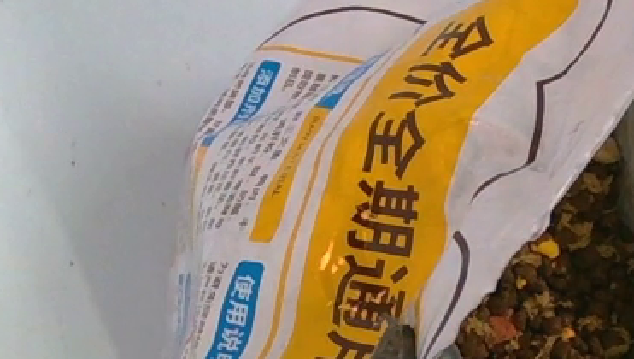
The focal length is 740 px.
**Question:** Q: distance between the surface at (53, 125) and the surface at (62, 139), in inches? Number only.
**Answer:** 0.4

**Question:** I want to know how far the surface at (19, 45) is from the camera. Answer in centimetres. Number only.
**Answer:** 47.7

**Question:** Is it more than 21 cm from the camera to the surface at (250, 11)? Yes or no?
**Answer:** Yes

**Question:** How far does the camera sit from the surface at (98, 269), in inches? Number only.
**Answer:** 17.5

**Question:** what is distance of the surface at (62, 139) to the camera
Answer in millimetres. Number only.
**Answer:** 462

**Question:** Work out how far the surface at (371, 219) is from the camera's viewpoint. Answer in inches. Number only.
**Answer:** 6.9

